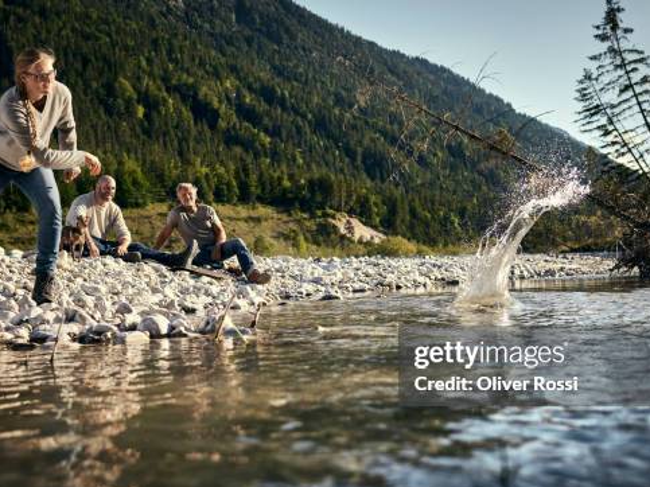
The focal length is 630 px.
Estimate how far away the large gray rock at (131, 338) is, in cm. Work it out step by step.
Opposite edges: (117, 337), (149, 337)
Physical size ≈ 28.1 cm
Size in the image = 149 - 117 = 32 px
Depth = focal length * physical size / size in the image = 630 * 28.1 / 32 = 553.2 cm
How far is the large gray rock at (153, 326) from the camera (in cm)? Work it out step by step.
Opposite edges: (137, 326), (170, 326)
Physical size ≈ 30.2 cm
Size in the image = 170 - 137 = 33 px
Depth = focal length * physical size / size in the image = 630 * 30.2 / 33 = 576.5 cm
